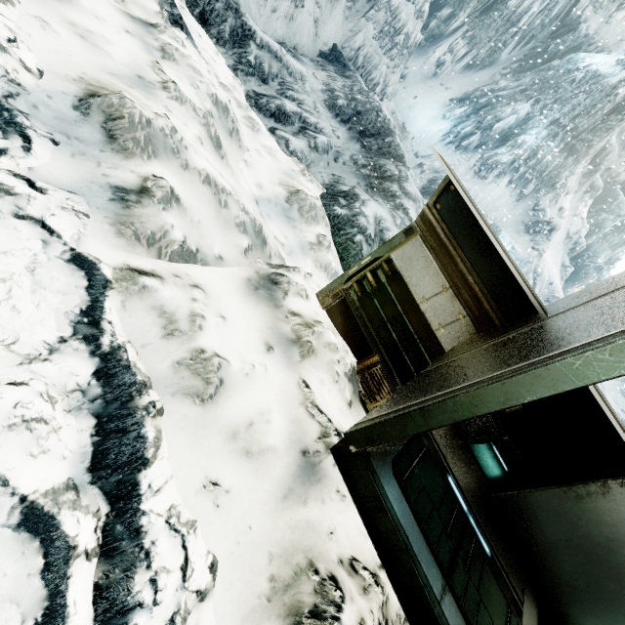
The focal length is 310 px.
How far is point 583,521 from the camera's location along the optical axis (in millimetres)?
2961

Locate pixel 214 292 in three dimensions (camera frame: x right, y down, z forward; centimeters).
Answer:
(-151, -31, 480)

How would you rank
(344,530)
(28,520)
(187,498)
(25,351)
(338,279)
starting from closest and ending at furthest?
(28,520) → (25,351) → (187,498) → (344,530) → (338,279)

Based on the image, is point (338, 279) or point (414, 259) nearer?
point (414, 259)

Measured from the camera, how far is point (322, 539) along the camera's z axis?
378cm

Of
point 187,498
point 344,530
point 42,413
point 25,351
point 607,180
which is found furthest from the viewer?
point 607,180

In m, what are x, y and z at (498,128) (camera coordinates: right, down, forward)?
(14.87, -14.72, 24.98)

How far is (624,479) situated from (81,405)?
16.1 ft

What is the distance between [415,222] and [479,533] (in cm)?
436

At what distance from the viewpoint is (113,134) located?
14.6 ft

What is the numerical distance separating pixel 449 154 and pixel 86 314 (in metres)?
29.6

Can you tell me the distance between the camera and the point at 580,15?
2808 cm

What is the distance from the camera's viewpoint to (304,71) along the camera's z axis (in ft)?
44.7

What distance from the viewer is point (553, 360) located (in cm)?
155

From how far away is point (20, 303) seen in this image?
2.87 meters

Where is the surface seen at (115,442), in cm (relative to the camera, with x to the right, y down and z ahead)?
(-178, 118, 283)

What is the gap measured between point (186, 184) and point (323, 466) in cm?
492

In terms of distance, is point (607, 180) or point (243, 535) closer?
point (243, 535)

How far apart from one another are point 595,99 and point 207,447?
35.3 meters

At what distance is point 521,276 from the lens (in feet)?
11.0

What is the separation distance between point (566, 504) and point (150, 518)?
3.88m

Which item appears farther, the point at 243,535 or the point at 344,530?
the point at 344,530

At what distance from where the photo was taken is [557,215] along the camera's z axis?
97.5ft
